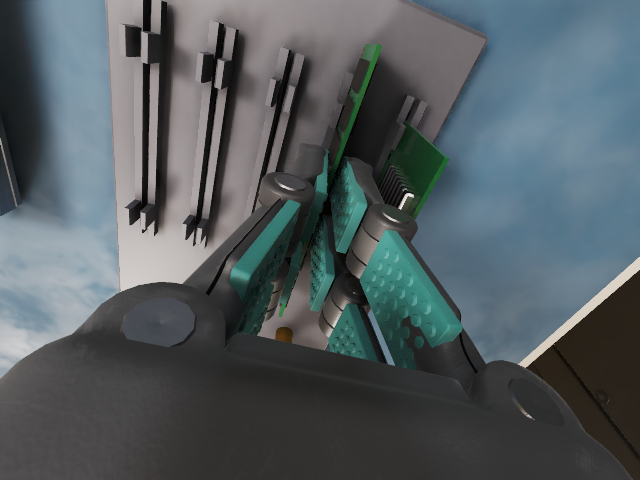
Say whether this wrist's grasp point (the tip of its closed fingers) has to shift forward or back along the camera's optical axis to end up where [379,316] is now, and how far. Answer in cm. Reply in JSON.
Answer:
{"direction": "back", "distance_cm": 4.9}

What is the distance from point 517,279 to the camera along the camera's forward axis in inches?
7.76

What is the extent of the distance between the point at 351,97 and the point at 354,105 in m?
0.01

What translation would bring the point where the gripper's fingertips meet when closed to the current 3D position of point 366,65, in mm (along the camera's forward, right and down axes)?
(-26, 17, -51)

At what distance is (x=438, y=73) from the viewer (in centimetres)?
12.8

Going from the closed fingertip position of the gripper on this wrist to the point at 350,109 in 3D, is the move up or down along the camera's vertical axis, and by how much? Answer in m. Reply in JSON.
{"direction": "up", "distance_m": 0.039}

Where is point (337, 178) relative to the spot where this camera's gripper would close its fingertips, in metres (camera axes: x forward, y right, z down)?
(0.004, 0.008, -0.018)

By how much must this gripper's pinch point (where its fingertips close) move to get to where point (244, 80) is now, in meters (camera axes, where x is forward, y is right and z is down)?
(0.002, -0.032, -0.061)

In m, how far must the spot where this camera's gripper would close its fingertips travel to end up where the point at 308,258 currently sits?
0.06

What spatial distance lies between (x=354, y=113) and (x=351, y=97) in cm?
1.6

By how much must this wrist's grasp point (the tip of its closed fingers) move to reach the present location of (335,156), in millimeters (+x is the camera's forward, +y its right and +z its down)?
(-9, 7, -25)

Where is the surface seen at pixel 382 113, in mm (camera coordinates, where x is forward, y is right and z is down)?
(137, 29, -58)

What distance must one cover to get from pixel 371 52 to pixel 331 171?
4.3 cm

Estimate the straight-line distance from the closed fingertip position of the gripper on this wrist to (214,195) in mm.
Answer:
66

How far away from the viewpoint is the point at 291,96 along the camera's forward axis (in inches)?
4.73

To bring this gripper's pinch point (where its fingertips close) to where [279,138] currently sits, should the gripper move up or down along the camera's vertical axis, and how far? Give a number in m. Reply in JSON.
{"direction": "up", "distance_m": 0.038}

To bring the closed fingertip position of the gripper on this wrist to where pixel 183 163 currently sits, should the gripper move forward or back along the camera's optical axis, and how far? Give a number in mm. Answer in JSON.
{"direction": "forward", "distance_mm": 22}

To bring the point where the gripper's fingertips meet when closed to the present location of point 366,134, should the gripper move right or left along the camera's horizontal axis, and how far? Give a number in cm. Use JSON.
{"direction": "right", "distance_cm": 2.3}

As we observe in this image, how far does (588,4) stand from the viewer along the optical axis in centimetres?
12.0

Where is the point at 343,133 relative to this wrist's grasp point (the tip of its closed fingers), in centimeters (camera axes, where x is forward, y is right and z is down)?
(-1.3, 1.0, -3.2)
